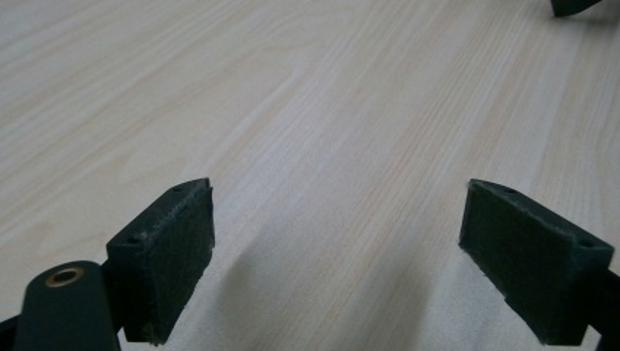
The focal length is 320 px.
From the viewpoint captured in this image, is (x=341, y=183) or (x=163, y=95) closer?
(x=341, y=183)

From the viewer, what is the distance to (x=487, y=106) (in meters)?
0.159

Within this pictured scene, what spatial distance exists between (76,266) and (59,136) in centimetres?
11.1

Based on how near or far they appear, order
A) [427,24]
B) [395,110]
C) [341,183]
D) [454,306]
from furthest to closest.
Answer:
[427,24], [395,110], [341,183], [454,306]

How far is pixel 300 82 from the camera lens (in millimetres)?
163

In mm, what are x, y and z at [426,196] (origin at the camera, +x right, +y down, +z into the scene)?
(48, 9, 132)

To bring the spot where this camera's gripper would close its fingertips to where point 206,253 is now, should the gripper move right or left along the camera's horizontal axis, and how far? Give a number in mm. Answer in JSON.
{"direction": "left", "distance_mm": 39}

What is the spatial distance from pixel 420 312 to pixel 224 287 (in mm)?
69

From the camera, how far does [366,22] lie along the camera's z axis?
191 mm

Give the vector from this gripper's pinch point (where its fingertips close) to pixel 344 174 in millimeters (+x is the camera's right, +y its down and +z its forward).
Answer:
(5, -8, 22)

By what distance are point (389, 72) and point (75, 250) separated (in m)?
0.163

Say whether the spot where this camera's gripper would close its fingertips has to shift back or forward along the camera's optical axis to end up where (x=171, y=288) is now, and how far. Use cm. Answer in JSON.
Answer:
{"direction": "back", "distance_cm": 4.3}

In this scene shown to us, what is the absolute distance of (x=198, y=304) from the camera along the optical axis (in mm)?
108

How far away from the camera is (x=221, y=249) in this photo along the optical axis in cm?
11.8

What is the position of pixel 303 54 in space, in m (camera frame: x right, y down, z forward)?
(-0.004, -0.067, 0.174)

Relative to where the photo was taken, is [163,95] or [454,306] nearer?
[454,306]

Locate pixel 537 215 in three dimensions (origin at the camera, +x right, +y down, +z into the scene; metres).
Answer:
(0.051, 0.009, 0.070)

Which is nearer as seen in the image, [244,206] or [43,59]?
[244,206]

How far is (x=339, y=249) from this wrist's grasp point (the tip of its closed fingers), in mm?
21

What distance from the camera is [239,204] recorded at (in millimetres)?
128

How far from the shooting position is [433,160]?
0.141 metres

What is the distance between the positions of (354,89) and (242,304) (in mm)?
113

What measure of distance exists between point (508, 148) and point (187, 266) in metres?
0.143

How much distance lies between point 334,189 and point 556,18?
0.624 feet

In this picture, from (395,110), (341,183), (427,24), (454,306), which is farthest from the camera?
(427,24)

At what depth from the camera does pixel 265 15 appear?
0.192m

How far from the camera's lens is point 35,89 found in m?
0.157
